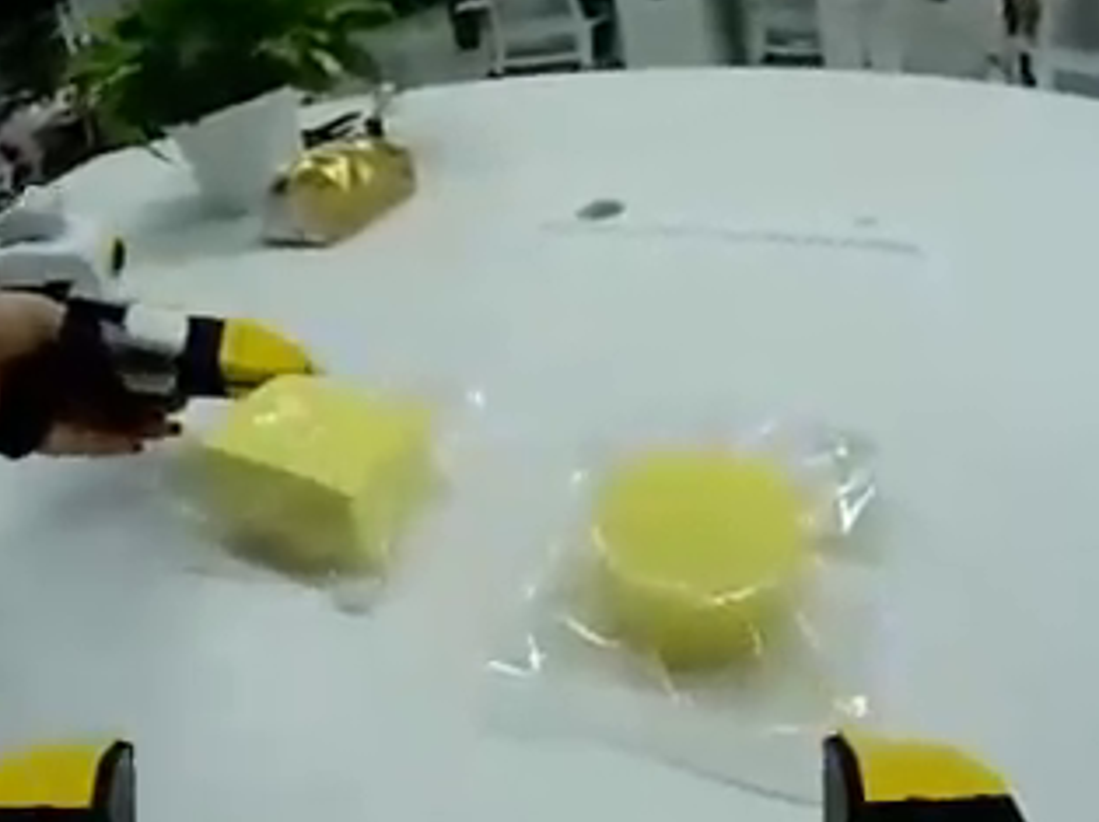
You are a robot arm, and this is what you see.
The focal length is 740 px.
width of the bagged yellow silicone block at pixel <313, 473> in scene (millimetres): 112
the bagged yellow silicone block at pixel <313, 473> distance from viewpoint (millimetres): 303
